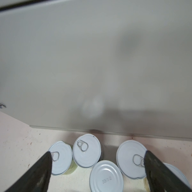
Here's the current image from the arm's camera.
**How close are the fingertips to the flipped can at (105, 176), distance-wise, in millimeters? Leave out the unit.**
188

